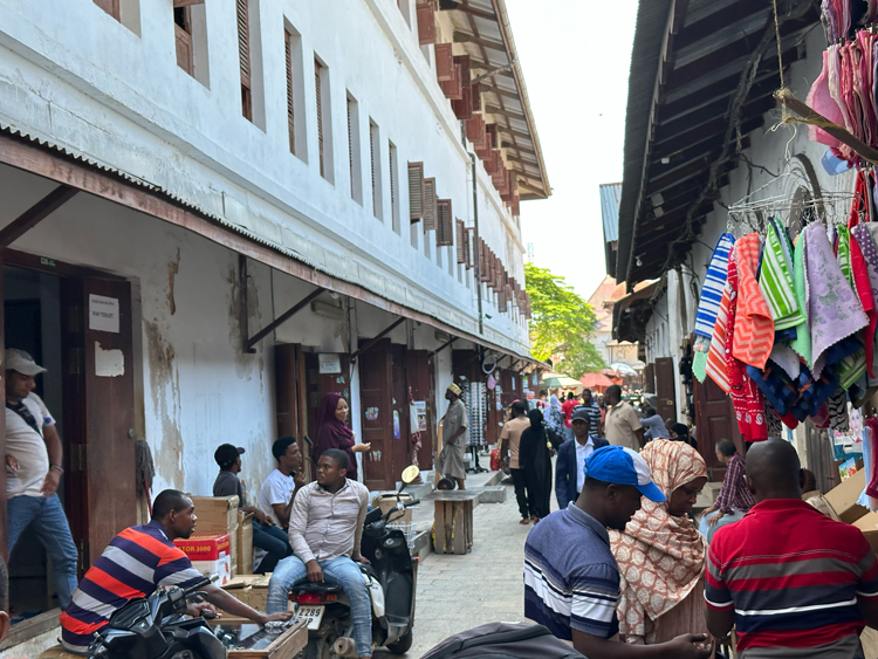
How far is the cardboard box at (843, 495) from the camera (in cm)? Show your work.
Edges: (824, 498), (864, 470)
Actual size ≈ 25.9 cm
Apparent size = √((864 − 824)² + (498 − 470)²) = 49 px
Focal length ≈ 880 px
Depth = focal length × actual size ÷ apparent size = 880 × 25.9 ÷ 49 = 465.1 cm
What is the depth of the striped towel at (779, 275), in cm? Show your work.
Edges: (769, 219), (794, 326)
Actual size ≈ 38.2 cm
Apparent size = √((794 − 769)² + (326 − 219)²) = 110 px
Depth = focal length × actual size ÷ apparent size = 880 × 38.2 ÷ 110 = 305.6 cm
